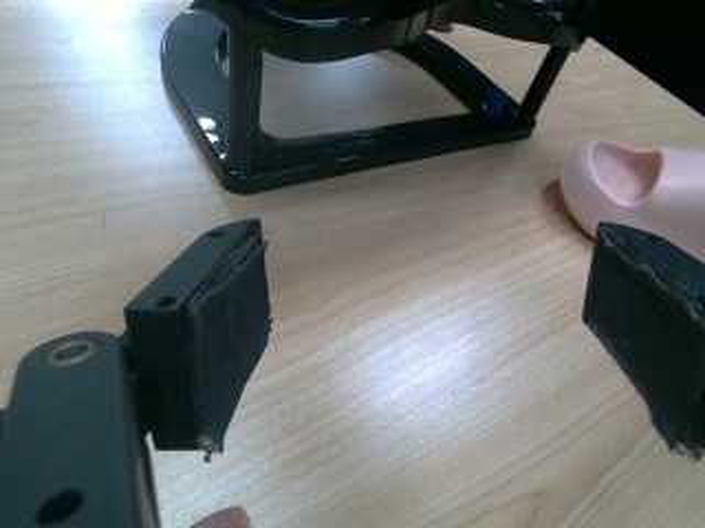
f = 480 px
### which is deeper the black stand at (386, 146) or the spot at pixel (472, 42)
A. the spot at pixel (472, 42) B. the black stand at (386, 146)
A

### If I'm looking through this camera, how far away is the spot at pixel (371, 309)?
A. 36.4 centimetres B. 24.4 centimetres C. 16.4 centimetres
B

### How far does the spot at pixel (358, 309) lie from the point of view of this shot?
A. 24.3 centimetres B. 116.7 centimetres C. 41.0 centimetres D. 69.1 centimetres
A

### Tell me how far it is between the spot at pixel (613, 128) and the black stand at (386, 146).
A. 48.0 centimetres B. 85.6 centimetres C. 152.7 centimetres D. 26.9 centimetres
D

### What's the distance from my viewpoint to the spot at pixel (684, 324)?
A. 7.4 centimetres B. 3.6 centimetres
A

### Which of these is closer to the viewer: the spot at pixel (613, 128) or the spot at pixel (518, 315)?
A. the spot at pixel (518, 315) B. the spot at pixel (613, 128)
A

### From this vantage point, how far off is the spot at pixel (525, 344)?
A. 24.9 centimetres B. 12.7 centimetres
A

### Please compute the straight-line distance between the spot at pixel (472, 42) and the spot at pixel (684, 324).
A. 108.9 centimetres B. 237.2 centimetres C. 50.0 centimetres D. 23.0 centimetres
C

